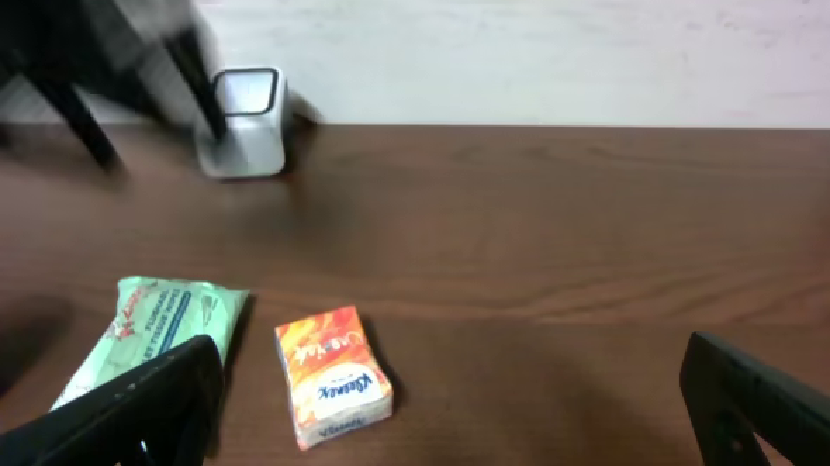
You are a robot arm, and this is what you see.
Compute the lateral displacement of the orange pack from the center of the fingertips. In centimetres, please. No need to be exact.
left: 6 centimetres
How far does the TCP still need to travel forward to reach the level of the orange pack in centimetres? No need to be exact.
12 centimetres
